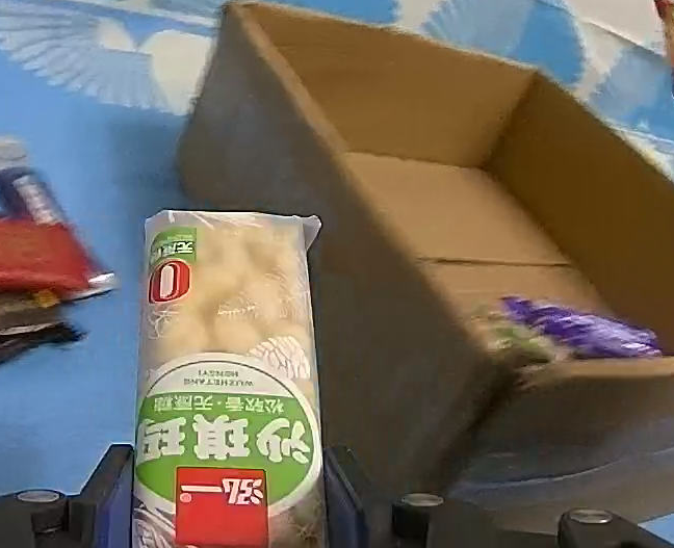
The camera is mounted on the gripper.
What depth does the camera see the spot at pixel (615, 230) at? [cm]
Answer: 54.1 cm
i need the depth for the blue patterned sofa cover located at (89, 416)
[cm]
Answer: 33.4 cm
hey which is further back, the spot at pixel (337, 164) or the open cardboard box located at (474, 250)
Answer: The open cardboard box located at (474, 250)
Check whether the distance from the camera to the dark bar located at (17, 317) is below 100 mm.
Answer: No
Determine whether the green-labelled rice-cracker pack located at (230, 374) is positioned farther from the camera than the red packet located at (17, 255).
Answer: No
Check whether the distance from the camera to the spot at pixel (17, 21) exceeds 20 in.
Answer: Yes
